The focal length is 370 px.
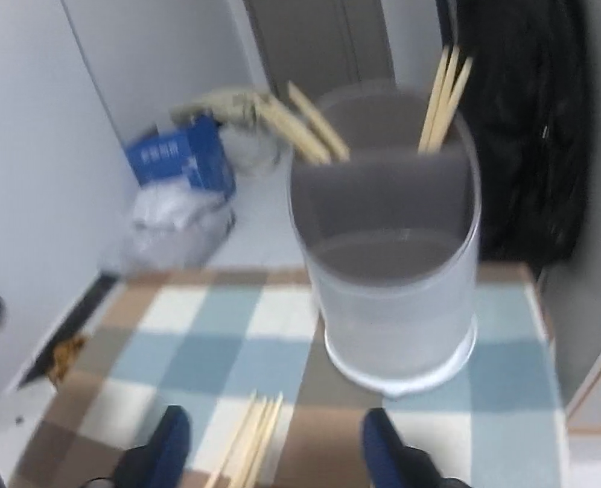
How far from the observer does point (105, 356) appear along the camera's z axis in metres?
0.32

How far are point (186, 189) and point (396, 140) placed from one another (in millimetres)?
1113

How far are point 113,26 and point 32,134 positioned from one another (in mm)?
598

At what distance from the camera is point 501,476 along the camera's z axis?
0.539 ft

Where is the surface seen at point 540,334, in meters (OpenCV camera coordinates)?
(0.187, 0.059, 0.239)

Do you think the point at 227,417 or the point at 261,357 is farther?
the point at 261,357

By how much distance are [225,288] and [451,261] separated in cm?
24.7

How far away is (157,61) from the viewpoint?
1.42 m

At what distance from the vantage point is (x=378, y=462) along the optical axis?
0.283 feet

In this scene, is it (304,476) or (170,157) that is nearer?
(304,476)

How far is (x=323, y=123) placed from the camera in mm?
227

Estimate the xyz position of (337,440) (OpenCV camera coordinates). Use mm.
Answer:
(25, 123, 211)

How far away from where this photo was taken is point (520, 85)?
1.011 ft

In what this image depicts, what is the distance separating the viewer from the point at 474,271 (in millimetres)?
194

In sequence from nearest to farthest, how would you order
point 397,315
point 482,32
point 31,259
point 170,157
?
point 397,315, point 482,32, point 31,259, point 170,157

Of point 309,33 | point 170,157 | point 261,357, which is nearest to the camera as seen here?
point 261,357

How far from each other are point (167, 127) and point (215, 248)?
68.8 centimetres

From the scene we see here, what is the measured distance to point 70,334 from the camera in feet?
3.14

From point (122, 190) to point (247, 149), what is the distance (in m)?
0.55

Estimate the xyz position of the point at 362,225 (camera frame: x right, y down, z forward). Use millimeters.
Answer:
(38, -12, 227)

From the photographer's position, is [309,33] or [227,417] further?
[309,33]

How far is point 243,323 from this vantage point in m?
0.32

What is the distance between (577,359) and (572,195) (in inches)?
8.08
